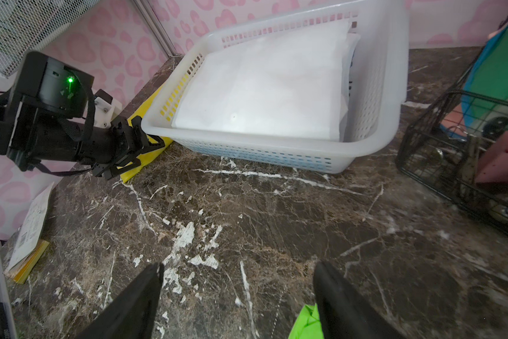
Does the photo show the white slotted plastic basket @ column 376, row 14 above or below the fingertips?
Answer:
Above.
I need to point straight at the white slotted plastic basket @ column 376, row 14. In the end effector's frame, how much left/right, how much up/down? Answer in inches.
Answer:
Right by 7.9in and up by 5.4in.
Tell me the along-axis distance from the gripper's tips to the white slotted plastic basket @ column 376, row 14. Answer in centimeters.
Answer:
27.8cm.
